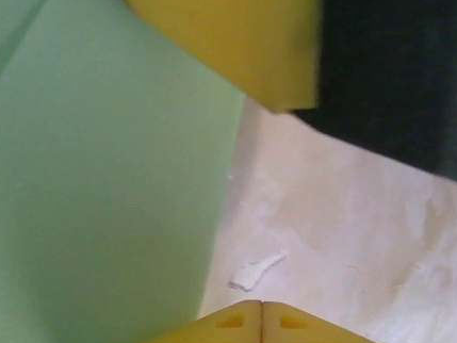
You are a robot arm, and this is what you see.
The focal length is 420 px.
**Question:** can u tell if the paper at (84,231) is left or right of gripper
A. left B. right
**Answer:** A

